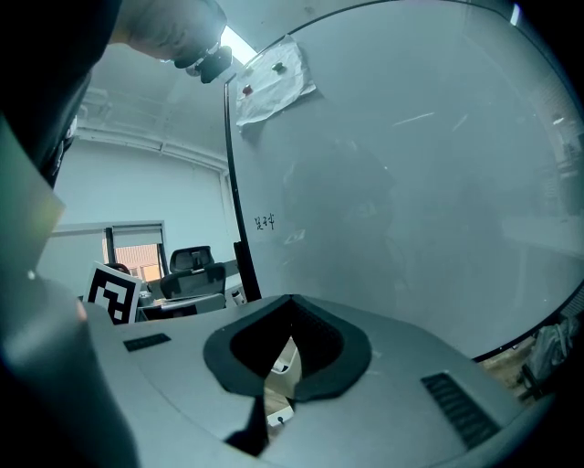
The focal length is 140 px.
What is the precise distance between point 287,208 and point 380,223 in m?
0.14

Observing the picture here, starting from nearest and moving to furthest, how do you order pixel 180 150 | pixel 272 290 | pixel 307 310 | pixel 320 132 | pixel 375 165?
pixel 307 310, pixel 375 165, pixel 320 132, pixel 272 290, pixel 180 150

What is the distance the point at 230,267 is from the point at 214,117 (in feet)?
8.82

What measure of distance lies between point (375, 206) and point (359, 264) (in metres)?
0.08

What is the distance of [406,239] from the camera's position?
0.483 ft

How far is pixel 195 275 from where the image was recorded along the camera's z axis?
80.7 cm

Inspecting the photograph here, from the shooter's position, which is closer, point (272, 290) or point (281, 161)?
point (281, 161)

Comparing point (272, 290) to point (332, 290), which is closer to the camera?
point (332, 290)

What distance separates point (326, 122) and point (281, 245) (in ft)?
0.72

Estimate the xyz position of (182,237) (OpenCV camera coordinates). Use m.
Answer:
(-1.639, 0.093, 1.714)

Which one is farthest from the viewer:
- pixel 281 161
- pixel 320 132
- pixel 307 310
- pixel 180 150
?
pixel 180 150

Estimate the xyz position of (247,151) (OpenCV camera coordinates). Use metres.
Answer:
(-0.099, -0.172, 0.268)

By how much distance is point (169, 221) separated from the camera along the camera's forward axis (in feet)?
5.23

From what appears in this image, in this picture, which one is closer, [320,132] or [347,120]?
[347,120]

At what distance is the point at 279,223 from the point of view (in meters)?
0.24

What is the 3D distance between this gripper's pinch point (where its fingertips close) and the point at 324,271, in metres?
0.12

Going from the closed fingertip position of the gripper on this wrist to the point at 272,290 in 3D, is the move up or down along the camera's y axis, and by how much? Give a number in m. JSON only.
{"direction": "down", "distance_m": 0.066}

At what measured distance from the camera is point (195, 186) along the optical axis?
2019 millimetres

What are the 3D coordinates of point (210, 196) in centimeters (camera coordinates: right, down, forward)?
(-148.4, -60.6, 222.3)

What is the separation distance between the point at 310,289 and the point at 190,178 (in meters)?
2.67

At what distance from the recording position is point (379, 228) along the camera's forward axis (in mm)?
164

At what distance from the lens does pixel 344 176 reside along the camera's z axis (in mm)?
180

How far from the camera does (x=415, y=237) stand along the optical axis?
5.56 inches

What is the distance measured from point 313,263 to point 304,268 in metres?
0.02

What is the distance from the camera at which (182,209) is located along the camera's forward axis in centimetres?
179.1

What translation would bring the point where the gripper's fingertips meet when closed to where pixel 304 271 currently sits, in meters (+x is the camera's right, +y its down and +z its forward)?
(0.025, 0.014, 0.118)

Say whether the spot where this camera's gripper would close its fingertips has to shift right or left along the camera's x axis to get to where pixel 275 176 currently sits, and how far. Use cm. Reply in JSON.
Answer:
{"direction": "left", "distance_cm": 2.6}
